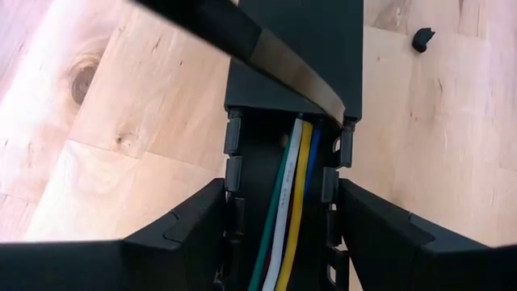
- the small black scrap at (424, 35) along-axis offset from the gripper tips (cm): 6.8
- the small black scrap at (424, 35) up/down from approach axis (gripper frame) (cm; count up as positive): 6.6
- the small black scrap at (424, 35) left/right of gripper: right
